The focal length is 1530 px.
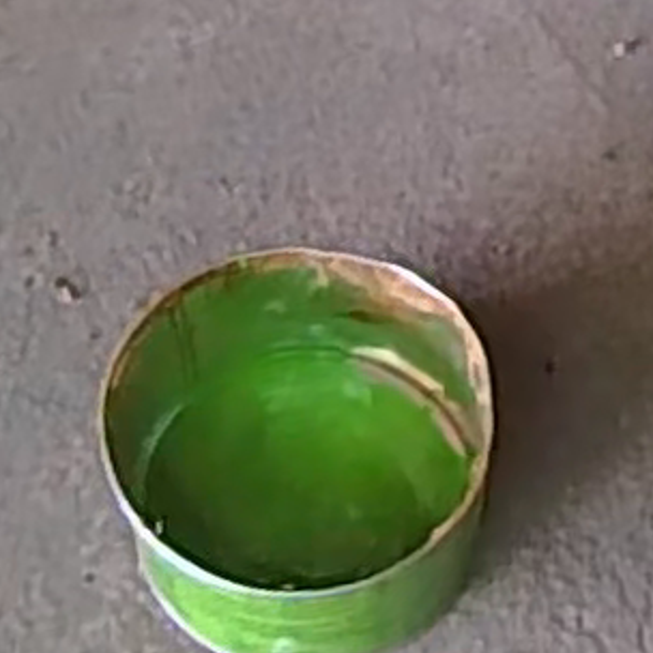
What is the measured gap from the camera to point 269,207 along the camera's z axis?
1.670 ft

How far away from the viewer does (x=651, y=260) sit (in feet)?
1.608

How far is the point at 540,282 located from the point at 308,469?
3.87 inches

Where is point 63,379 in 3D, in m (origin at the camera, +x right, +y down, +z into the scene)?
(-0.081, 0.016, 0.479)

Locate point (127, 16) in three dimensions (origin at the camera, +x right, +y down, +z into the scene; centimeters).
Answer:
(-7.0, -11.0, 55.4)

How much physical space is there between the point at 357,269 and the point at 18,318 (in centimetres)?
12.5

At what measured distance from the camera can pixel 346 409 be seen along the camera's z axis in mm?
465

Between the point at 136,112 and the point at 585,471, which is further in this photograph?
the point at 136,112

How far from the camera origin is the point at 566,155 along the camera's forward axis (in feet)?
1.684

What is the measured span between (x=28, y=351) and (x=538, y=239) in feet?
0.543

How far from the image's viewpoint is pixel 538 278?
48.8 cm

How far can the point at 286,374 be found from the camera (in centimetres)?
46.9

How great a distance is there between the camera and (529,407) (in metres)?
0.467

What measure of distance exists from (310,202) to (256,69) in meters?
0.060

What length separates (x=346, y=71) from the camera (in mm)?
537

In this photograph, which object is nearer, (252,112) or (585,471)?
(585,471)

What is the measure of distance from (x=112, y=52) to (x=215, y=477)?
0.174 meters

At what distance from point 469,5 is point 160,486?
0.214m

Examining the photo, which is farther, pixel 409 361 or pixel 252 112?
pixel 252 112

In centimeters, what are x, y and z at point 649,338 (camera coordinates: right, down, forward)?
(10.2, 0.4, 47.7)

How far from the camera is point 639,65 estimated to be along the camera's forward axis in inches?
20.96
